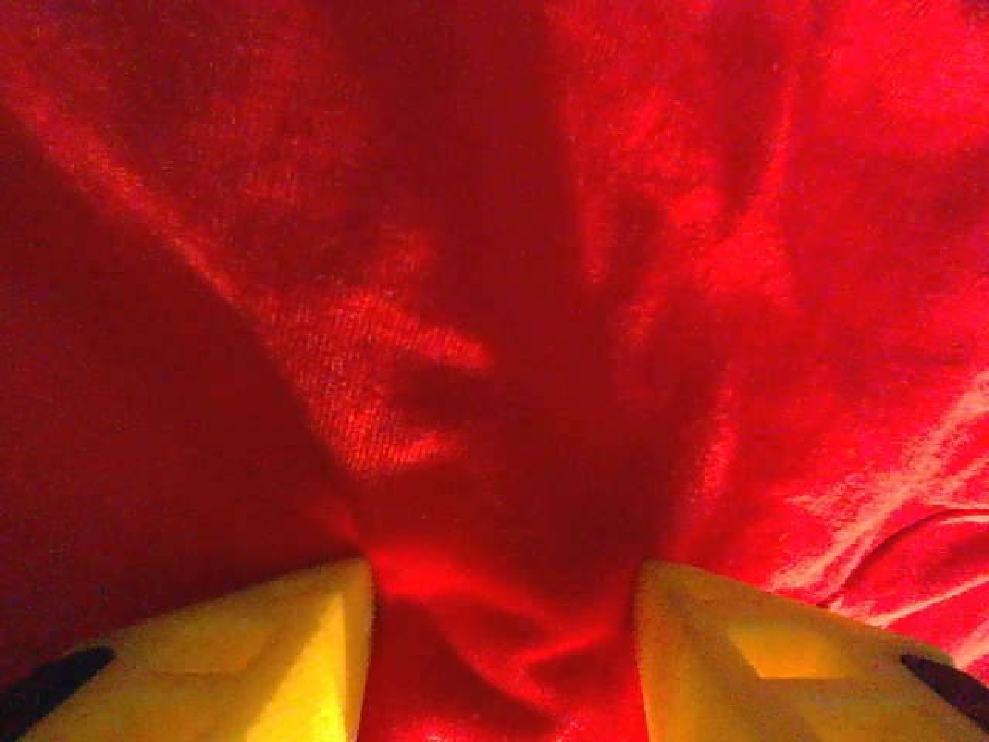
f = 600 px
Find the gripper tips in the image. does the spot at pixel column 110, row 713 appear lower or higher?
The spot at pixel column 110, row 713 is lower in the image.
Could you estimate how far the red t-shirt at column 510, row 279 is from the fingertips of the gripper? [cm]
The red t-shirt at column 510, row 279 is located 4.9cm from the end effector's fingertips.
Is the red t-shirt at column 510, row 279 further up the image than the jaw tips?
Yes.
